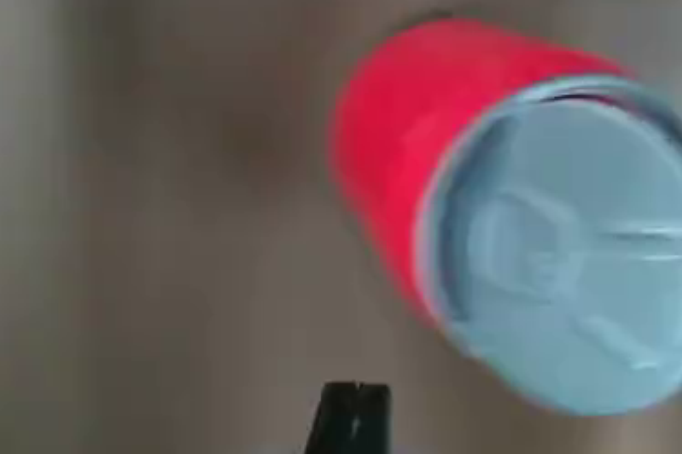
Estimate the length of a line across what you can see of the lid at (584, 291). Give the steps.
True size ≈ 16.6 cm
Edges: (573, 101), (591, 412)
Size in pixels = √((591 - 573)² + (412 - 101)²) = 312 px
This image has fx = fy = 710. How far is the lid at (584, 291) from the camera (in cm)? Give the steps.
Distance = focal length · true size / size in pixels = 710 · 16.6 / 312 = 37.8 cm
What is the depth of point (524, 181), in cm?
35.8
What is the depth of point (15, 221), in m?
0.487
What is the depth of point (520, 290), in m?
0.376
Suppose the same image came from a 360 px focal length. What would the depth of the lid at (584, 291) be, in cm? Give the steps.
Distance = focal length · true size / size in pixels = 360 · 16.6 / 312 = 19.2 cm
